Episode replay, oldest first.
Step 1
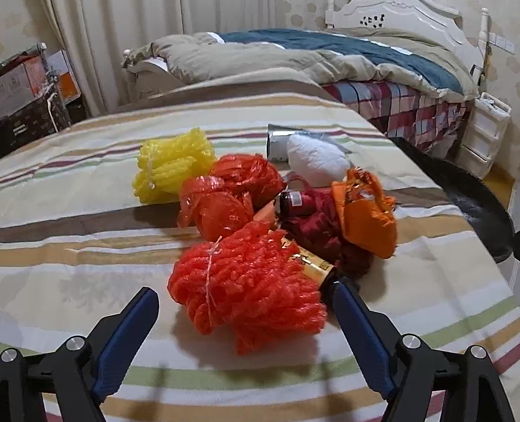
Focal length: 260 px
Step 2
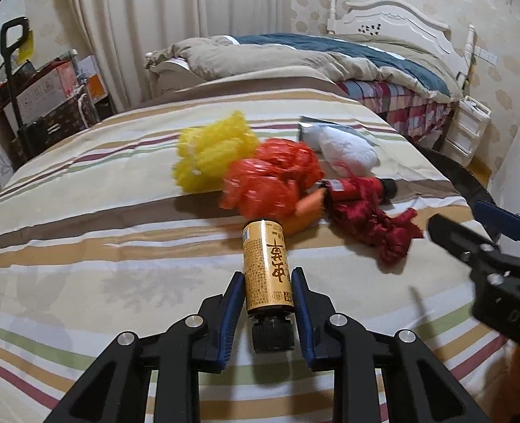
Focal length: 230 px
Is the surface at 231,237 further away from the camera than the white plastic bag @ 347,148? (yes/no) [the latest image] No
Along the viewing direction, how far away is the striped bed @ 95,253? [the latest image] The distance between the lens and the striped bed @ 95,253 is 6in.
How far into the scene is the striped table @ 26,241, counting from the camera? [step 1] In camera coordinates, the striped table @ 26,241 has a depth of 7in.
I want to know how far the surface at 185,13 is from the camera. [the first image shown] The distance from the camera to the surface at 185,13 is 59in.
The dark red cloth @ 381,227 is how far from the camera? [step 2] The z-distance from the camera to the dark red cloth @ 381,227 is 6in.
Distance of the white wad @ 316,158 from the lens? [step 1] The white wad @ 316,158 sits 8in from the camera.
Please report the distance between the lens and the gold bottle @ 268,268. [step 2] The estimated depth of the gold bottle @ 268,268 from the camera is 4in.
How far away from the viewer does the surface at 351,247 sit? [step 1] The surface at 351,247 sits 6in from the camera.
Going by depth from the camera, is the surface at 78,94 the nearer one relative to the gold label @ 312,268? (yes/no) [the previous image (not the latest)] No
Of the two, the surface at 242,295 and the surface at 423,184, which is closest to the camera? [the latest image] Looking at the surface at 242,295 and the surface at 423,184, the camera sits closer to the surface at 242,295.
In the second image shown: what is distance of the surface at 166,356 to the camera Along the camera's viewing axis, the surface at 166,356 is 2in out.
